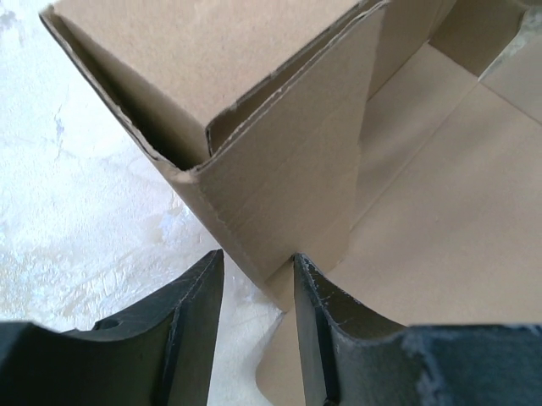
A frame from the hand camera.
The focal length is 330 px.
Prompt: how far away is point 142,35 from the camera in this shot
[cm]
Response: Measured from the camera, point 142,35 is 6.7 cm away.

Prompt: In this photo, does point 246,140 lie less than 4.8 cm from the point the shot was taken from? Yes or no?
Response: no

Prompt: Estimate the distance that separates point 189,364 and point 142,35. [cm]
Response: The distance of point 189,364 from point 142,35 is about 7.9 cm.

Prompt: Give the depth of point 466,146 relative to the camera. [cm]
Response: Seen from the camera, point 466,146 lies at a depth of 26.9 cm.

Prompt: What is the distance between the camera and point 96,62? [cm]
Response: The distance from the camera to point 96,62 is 7.7 cm.

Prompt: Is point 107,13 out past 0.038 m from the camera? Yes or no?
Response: yes

